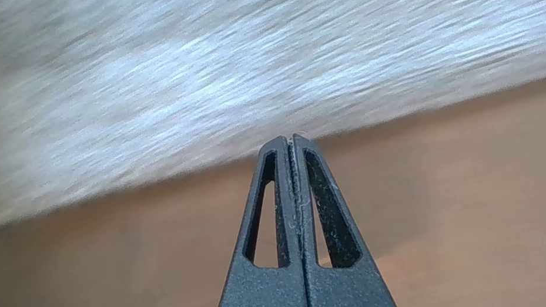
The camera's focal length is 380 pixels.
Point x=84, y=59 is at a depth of 28.9 centimetres.
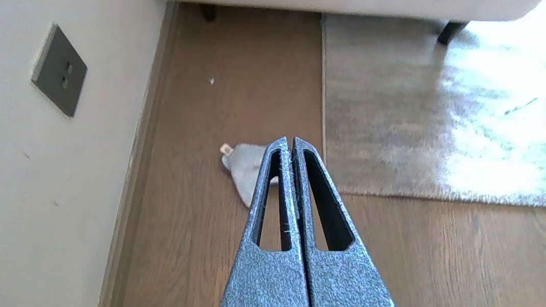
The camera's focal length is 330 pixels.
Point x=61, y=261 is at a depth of 43.9 centimetres.
